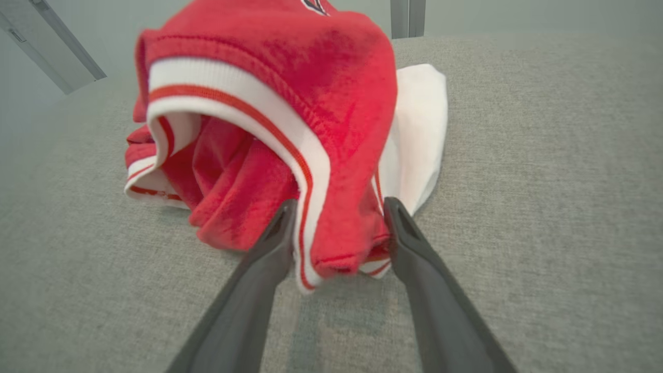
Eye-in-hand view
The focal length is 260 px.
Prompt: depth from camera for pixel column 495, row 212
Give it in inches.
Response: 4.8 inches.

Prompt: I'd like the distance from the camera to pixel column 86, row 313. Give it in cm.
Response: 13.5 centimetres.

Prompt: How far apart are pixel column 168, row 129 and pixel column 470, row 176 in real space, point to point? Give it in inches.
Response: 5.7 inches.

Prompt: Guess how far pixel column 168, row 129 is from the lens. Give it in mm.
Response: 93 millimetres.

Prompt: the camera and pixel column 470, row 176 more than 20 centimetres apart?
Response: Nope.

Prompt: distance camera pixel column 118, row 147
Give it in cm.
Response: 23.5 centimetres.

